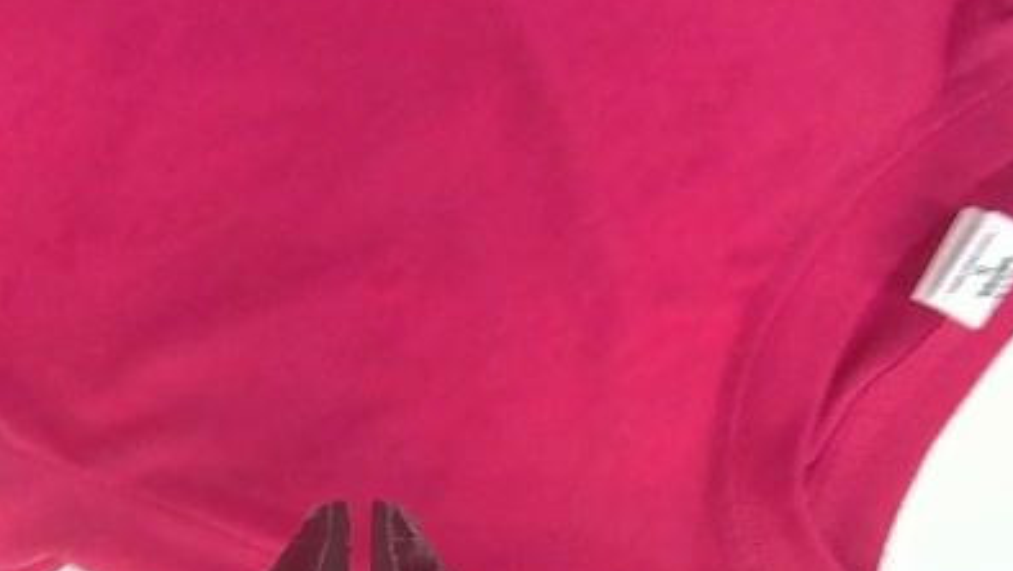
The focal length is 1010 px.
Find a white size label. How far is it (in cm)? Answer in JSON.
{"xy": [988, 245], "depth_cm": 23.3}
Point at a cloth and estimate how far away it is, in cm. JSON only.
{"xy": [484, 155], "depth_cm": 26.7}
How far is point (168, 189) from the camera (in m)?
0.270
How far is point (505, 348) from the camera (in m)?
0.274
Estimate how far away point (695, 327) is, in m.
0.272
